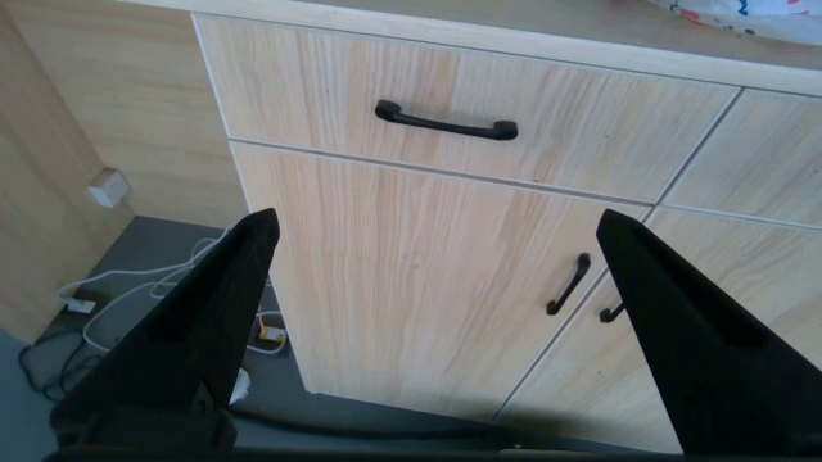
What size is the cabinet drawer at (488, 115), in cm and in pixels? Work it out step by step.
True size ~ 44.6 cm
Edges: (212, 77), (697, 144)
Apparent size = sqrt((697 - 212)**2 + (144 - 77)**2) = 490 px
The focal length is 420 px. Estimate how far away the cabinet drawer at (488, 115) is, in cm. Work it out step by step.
Depth = focal length * true size / apparent size = 420 * 44.6 / 490 = 38.2 cm
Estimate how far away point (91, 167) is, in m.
1.031
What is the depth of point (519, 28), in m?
0.321
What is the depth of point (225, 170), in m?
1.019
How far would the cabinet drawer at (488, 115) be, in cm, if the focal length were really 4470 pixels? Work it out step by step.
Depth = focal length * true size / apparent size = 4470 * 44.6 / 490 = 406.9 cm
